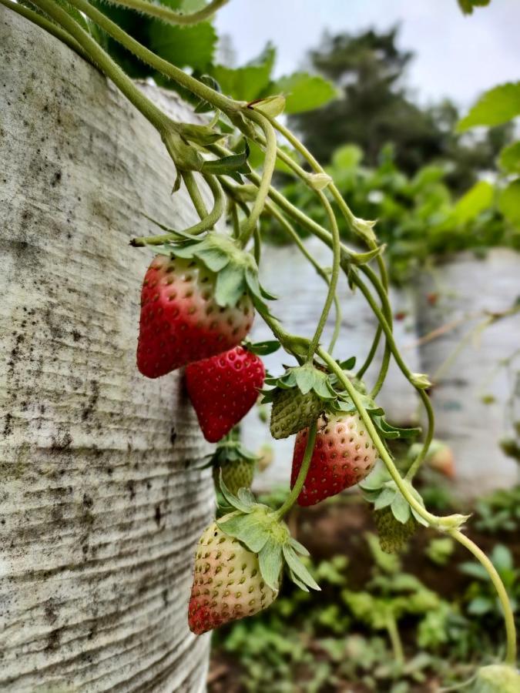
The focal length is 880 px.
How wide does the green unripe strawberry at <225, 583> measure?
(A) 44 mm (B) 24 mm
B
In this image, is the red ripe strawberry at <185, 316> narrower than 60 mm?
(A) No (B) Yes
B
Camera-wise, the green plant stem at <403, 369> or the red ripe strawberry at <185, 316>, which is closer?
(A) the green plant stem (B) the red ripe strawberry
B
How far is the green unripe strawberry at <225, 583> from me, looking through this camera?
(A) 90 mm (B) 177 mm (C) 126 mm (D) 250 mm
D
